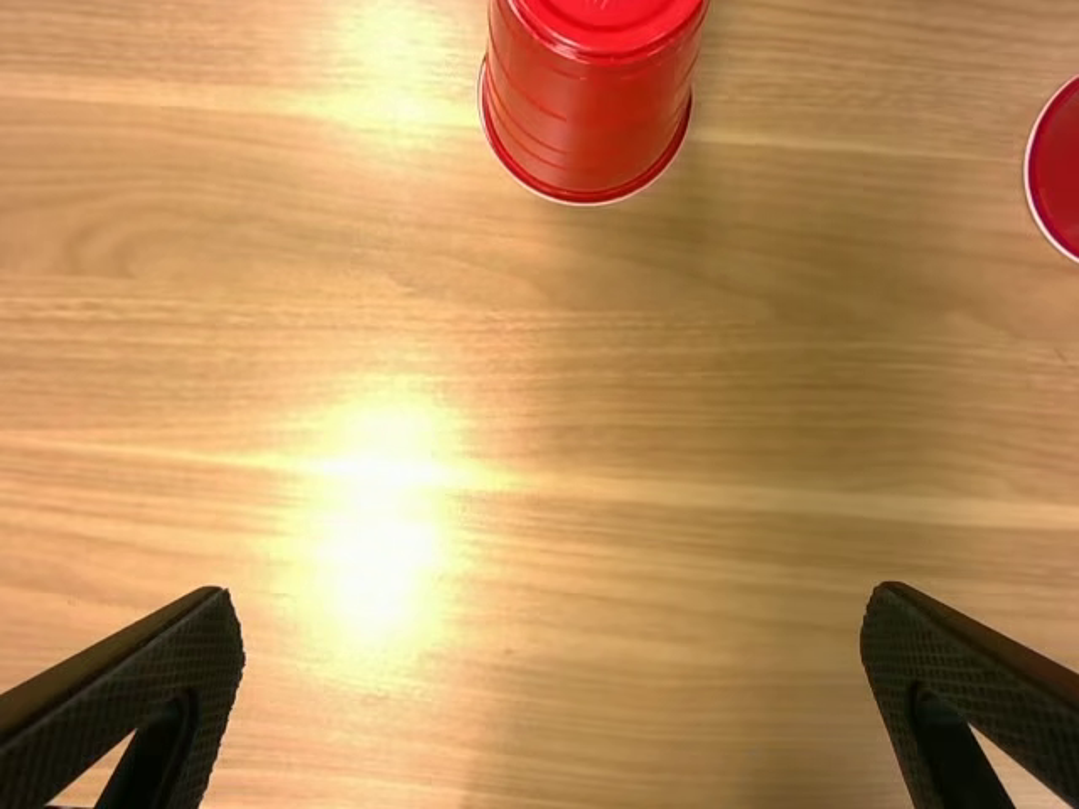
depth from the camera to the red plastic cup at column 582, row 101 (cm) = 20.9
